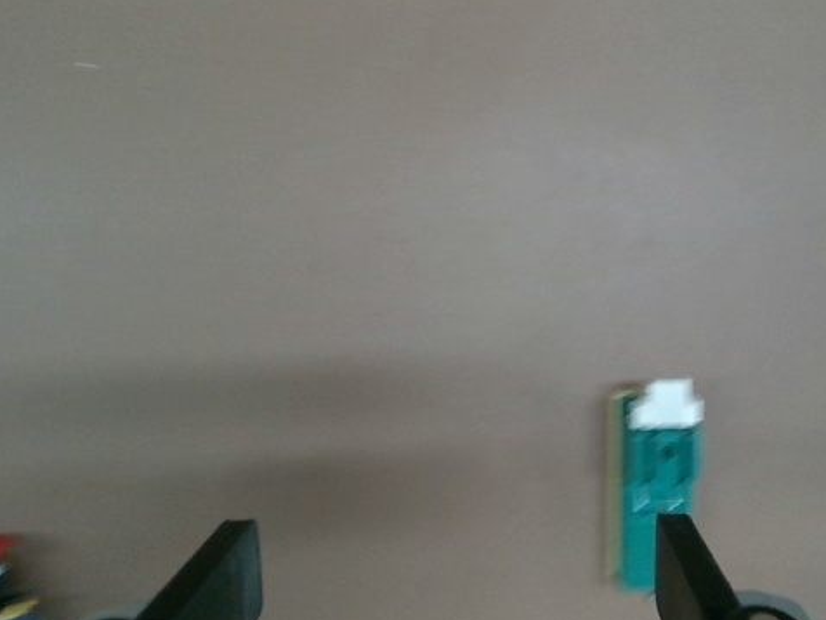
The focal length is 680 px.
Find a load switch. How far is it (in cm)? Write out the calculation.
Position in the image: (660, 487)
Endpoints: (651, 593), (654, 381)
Apparent size = √((654 - 651)² + (593 - 381)²) = 212 px
True size ≈ 13.3 cm
Depth = focal length · true size / apparent size = 680 · 13.3 / 212 = 42.7 cm
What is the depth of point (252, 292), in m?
0.410
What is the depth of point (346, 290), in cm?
41.6
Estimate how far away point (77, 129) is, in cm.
40.1
